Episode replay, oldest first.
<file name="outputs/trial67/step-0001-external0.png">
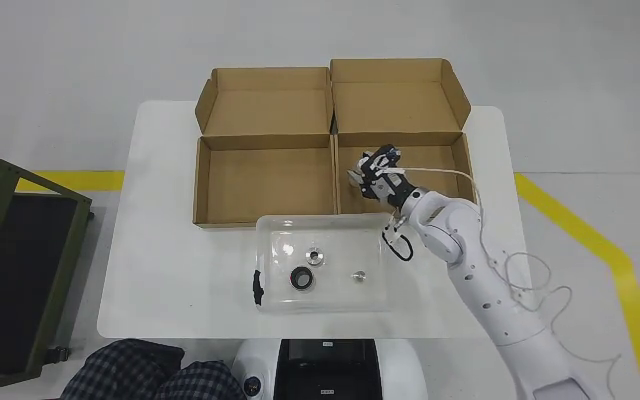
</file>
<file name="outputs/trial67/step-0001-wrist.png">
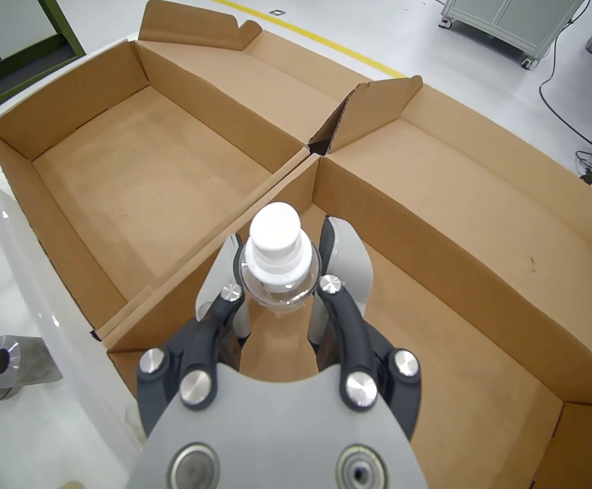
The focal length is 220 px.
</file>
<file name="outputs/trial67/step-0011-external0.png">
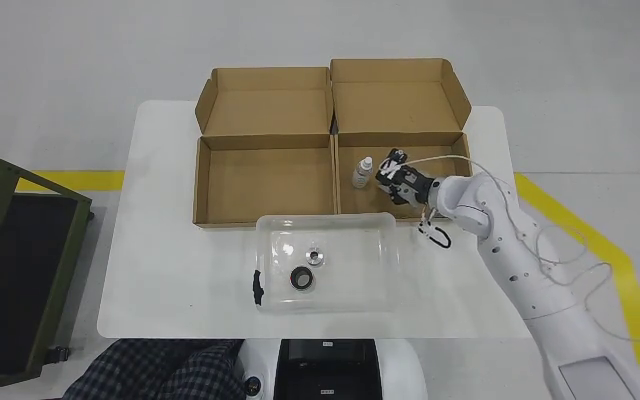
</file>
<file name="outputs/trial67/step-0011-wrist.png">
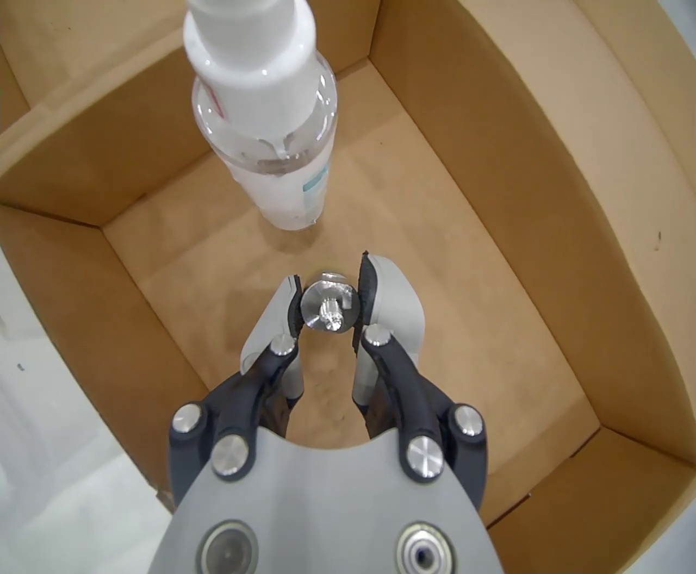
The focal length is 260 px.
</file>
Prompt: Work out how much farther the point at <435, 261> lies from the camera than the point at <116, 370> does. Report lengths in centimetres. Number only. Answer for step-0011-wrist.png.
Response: 5.7

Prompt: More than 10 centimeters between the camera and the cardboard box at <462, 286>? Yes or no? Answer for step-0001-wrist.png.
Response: yes

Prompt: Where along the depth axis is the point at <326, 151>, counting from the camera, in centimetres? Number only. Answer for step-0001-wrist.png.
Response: 18.9

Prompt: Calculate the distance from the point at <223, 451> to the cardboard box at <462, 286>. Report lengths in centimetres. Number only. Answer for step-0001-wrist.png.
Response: 20.5

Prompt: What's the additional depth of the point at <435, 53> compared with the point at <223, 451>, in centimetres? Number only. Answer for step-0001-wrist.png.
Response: 144.7

